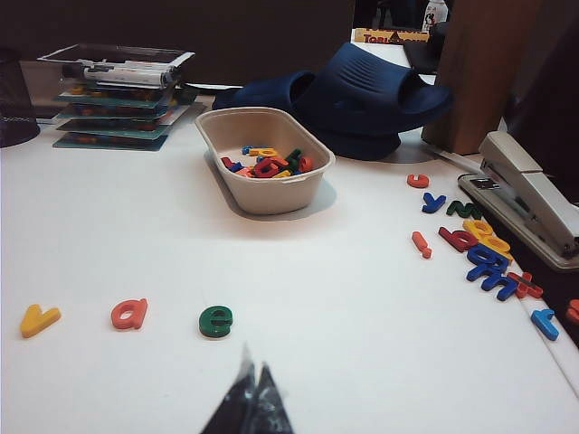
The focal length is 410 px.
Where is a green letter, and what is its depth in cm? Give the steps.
Pixel: (216, 321)
Endpoints: (198, 322), (232, 322)
Size in pixels = 232 - 198 = 34 px
Physical size ≈ 2.3 cm
Distance = focal length · physical size / size in pixels = 410 · 2.3 / 34 = 27.7 cm
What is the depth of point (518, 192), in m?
0.387
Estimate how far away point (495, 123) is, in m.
0.525
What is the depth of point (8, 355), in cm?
25.4
